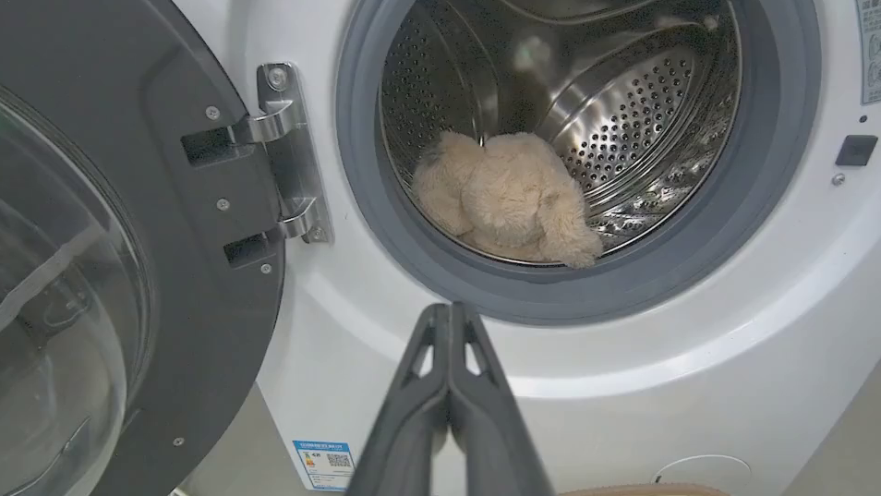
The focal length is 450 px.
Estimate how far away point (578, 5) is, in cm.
60.5
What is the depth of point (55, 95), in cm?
22.0
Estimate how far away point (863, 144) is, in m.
0.308
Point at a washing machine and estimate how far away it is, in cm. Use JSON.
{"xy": [162, 246], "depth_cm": 28.2}
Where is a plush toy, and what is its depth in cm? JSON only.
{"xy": [499, 192], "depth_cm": 45.0}
